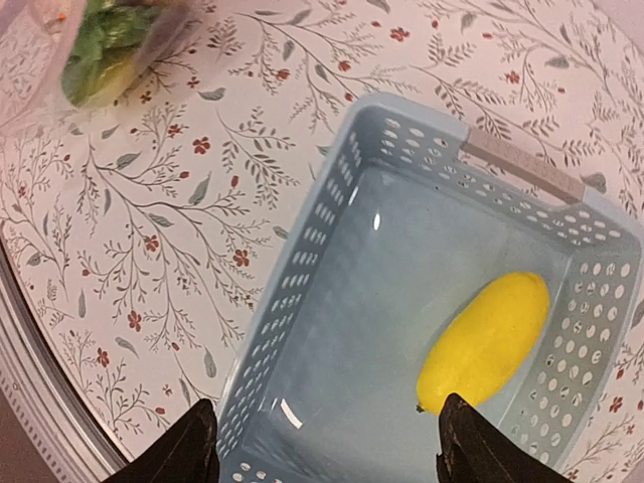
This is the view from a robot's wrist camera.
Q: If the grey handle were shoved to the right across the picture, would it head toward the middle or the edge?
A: the edge
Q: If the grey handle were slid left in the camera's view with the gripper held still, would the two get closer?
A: yes
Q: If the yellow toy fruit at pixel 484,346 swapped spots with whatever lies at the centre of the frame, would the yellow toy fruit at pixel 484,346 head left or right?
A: left
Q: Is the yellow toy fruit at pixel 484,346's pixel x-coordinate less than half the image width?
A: no
